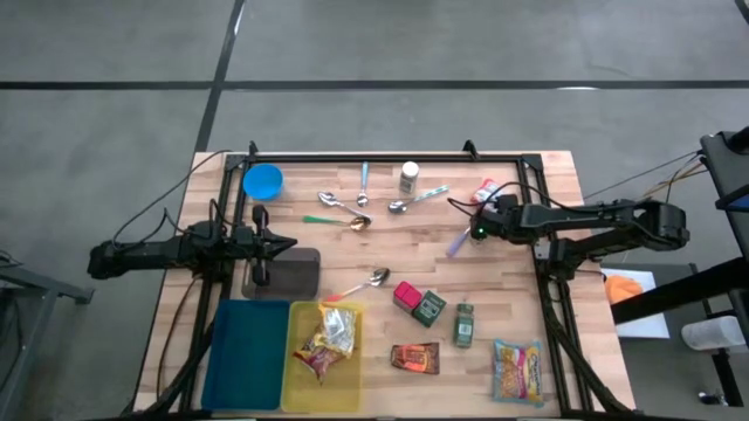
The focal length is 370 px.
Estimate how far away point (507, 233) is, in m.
0.84
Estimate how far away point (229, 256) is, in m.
0.86
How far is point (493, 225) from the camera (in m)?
0.88
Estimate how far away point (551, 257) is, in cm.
90.7
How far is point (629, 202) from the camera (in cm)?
69.4
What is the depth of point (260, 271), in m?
0.83
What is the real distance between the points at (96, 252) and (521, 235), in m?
1.01
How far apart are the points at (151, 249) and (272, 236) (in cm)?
27.8
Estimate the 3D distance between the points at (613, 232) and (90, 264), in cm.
120.2
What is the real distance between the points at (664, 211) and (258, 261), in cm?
83.6
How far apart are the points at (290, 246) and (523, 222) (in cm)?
53.2
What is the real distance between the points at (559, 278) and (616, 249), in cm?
18.2
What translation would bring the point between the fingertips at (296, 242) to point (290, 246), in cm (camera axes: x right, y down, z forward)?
-1.3, 0.8, -0.5
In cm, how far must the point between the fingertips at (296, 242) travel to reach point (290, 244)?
1.6
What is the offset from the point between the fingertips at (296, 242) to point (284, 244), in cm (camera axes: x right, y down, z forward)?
-2.5, 0.4, -1.3
